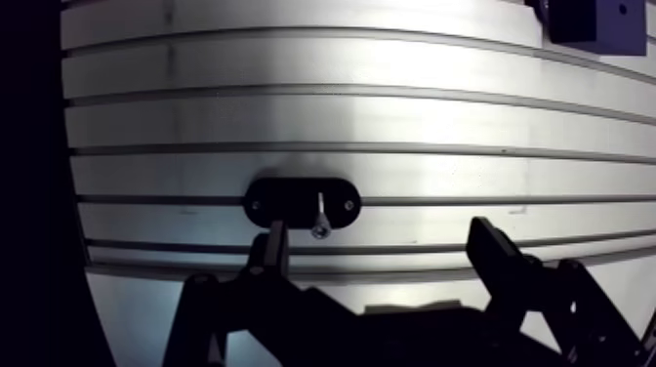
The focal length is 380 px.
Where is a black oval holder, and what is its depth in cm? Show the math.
Position in the image: (277, 200)
Endpoints: (241, 203), (362, 203)
Apparent size = 362 − 241 = 121 px
Real size ≈ 10.7 cm
Distance = focal length × real size / apparent size = 380 × 10.7 / 121 = 33.6 cm
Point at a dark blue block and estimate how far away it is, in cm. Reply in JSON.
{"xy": [591, 21], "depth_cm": 22.9}
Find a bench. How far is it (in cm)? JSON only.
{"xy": [390, 117], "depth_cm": 31.9}
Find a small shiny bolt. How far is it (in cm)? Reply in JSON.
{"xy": [320, 215], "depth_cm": 30.0}
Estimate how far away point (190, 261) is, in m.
0.357
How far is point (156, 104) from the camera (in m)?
0.311
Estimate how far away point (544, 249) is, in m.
0.361
